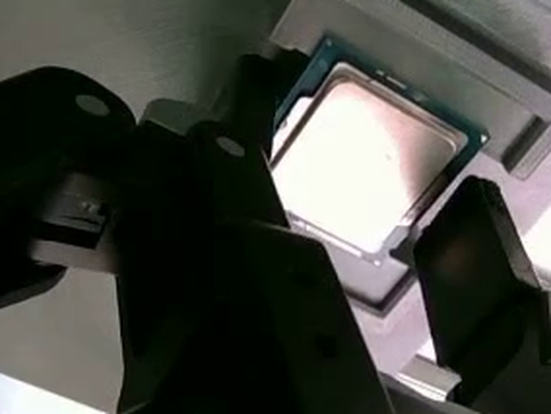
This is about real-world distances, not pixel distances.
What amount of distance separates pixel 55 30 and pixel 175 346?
0.260 ft

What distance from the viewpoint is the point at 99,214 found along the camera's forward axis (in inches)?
4.22

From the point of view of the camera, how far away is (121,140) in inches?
4.23

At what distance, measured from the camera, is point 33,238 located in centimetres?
10.6

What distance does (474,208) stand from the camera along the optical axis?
14.0cm

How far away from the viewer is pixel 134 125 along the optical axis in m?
0.112

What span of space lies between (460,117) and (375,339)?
6.6 cm

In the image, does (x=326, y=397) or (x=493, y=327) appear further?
(x=493, y=327)

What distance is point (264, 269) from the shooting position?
0.087 meters

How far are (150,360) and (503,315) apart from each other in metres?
0.058

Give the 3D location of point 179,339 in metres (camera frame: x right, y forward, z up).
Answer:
(-0.012, 0.094, -0.016)

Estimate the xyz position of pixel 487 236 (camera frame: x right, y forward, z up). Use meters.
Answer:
(0.037, 0.134, -0.005)

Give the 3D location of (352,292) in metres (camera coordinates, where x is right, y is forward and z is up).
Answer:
(0.017, 0.170, -0.019)

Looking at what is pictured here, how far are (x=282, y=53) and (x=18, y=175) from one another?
6.9 centimetres

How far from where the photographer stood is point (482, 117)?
0.145 meters

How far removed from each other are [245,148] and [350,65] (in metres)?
0.033

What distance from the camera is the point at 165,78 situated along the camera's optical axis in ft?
0.501

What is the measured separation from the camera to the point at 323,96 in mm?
140

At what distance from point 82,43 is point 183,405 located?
0.301 feet
